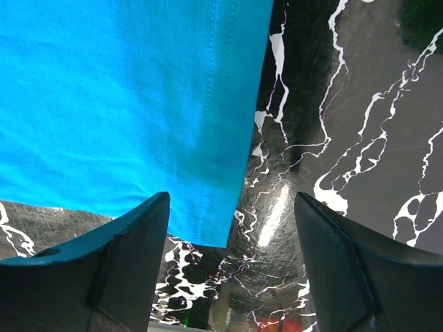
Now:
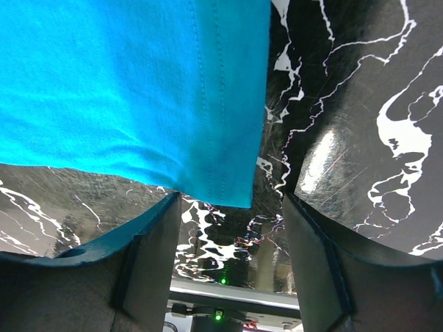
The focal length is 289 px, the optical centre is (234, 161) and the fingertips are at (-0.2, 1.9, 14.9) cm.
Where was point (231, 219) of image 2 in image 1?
[206, 259]
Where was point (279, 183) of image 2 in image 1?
[248, 230]
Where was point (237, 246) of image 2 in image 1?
[207, 284]
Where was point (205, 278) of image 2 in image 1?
[171, 320]
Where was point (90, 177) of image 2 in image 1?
[96, 219]
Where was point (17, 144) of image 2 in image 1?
[48, 189]
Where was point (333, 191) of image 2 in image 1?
[287, 237]
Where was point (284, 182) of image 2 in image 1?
[251, 229]
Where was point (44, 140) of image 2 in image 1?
[73, 188]
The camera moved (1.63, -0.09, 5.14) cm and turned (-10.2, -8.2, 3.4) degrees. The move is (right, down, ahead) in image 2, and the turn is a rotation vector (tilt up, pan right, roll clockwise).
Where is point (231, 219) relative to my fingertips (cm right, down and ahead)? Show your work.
Match in image 1: (206, 259)
Lens distortion: small
Corrected for the turn = (206, 259) rotated by (10.2, 8.2, -3.4) degrees = (252, 204)
Disparity in x = 252 - 231 = 21 px
Pixels from centre = 252 - 234 = 18 px
Depth = (focal length * move right - pixels from centre * move ahead) / disparity = (289 * 1.63 - 18 * 5.14) / 21 = (471.07 - 92.52) / 21 = 378.55 / 21 = 18.0 cm
Right of the camera = (x - centre x) * depth / focal length = (231 - 234) * 18.0 / 289 = -0.2 cm
Down from the camera = (y - centre y) * depth / focal length = (219 - 161) * 18.0 / 289 = 3.6 cm
Offset = (right, down, depth) - fingertips = (-0.2, 3.6, 18.0) - (-0.2, 1.9, 14.9) = (0.0, 1.7, 3.1) cm
Between the fingers? no
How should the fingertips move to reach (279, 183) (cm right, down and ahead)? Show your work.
Match in image 1: (248, 230)
Lens distortion: small
Corrected for the turn = (248, 230) rotated by (10.2, 8.2, -3.4) degrees = (292, 176)
Disparity in x = 292 - 279 = 13 px
Pixels from centre = 292 - 234 = 58 px
Depth = (focal length * move right - pixels from centre * move ahead) / disparity = (289 * 1.63 - 58 * 5.14) / 13 = (471.07 - 298.12) / 13 = 172.95 / 13 = 13.3 cm
Right of the camera = (x - centre x) * depth / focal length = (279 - 234) * 13.3 / 289 = 2.1 cm
Down from the camera = (y - centre y) * depth / focal length = (183 - 161) * 13.3 / 289 = 1.0 cm
Offset = (right, down, depth) - fingertips = (2.1, 1.0, 13.3) - (-0.2, 1.9, 14.9) = (2.3, -0.9, -1.6) cm
Between the fingers? maybe
